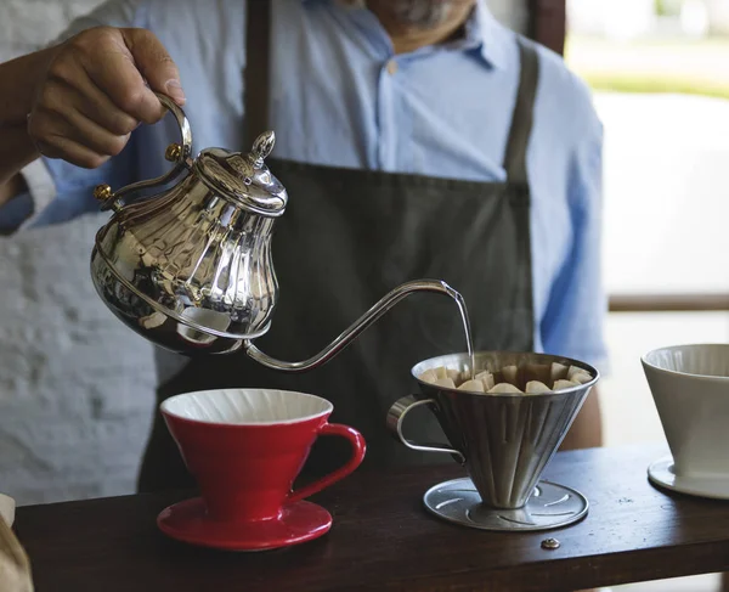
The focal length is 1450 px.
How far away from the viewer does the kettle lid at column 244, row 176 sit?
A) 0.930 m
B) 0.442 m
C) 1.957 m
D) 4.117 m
A) 0.930 m
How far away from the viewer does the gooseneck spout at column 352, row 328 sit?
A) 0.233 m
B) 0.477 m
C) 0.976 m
C) 0.976 m
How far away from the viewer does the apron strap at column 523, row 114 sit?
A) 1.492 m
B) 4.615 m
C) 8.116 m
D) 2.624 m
A) 1.492 m
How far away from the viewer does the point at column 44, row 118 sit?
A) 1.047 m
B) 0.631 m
A) 1.047 m
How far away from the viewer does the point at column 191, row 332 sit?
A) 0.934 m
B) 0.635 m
A) 0.934 m
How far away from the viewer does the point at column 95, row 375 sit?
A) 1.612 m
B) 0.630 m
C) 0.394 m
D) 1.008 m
A) 1.612 m
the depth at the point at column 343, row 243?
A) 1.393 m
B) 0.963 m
A) 1.393 m
